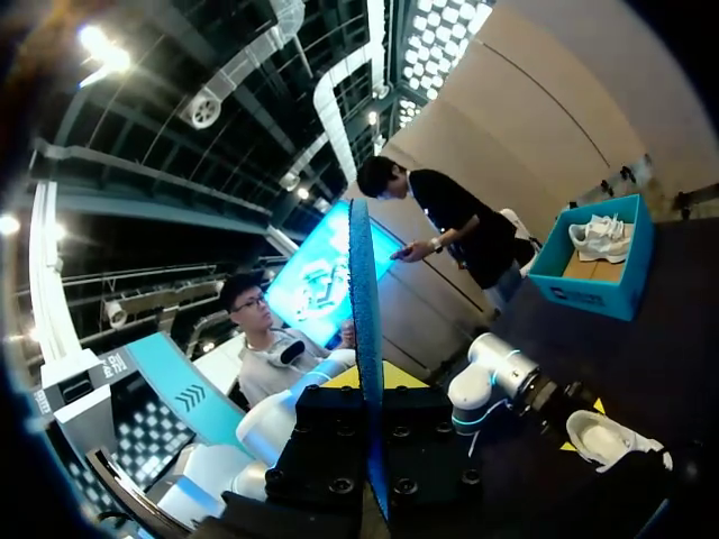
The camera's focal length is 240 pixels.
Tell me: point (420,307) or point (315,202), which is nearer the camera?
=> point (420,307)
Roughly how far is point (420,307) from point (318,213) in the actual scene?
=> 6.00 m
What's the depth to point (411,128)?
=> 1.85 m
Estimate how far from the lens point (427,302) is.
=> 2.04 m
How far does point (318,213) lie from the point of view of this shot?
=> 7.15 m
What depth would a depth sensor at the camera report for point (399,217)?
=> 1.96 m
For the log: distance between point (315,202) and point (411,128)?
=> 5.72 m
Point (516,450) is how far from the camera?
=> 0.38 m
